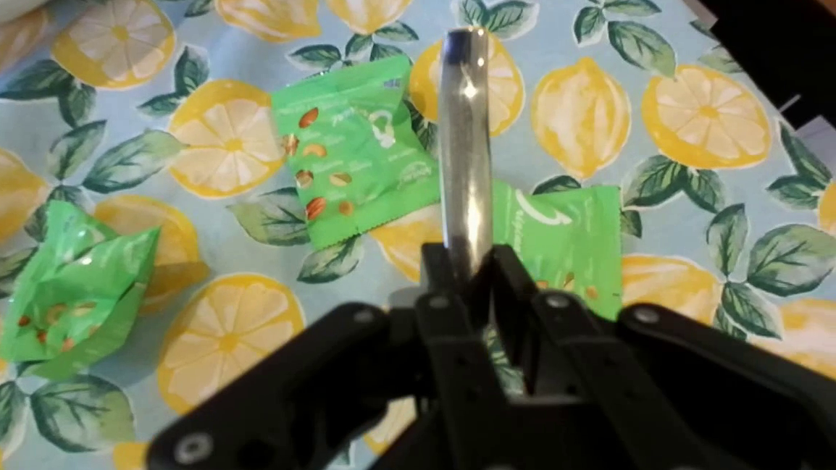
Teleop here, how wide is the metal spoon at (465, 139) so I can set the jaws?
1.6 cm

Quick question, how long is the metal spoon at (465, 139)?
7.7 cm

